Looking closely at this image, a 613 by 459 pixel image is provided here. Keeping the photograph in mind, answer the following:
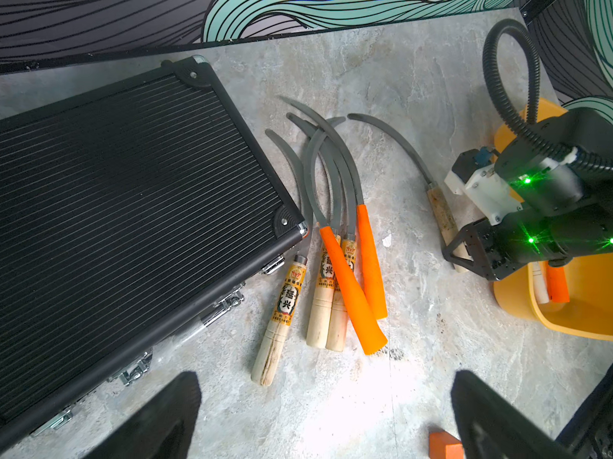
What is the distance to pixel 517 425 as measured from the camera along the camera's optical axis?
0.206ft

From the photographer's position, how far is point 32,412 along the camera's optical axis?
7.64 inches

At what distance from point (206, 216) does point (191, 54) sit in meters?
0.218

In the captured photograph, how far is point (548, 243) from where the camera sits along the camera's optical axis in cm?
23.5

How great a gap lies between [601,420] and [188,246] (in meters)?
0.718

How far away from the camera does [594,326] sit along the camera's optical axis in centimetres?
38.6

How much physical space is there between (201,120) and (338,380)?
31.3 centimetres

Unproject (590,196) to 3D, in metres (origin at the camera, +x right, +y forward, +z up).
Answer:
(0.227, 0.190, 0.025)

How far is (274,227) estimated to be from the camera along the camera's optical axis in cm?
25.8

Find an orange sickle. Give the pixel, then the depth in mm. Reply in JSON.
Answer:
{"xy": [556, 284], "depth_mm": 421}

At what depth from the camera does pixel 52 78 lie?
0.968 ft

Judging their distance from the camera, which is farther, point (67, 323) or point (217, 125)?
point (217, 125)

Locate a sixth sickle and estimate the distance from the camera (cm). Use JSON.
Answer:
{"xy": [441, 211], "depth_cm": 38.4}

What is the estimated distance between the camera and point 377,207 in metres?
0.368

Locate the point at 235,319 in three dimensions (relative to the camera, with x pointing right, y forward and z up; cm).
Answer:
(-7.8, 29.6, -9.6)

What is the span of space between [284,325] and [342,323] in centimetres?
6.9

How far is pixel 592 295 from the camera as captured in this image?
430 mm

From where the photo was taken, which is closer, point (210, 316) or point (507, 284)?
point (210, 316)
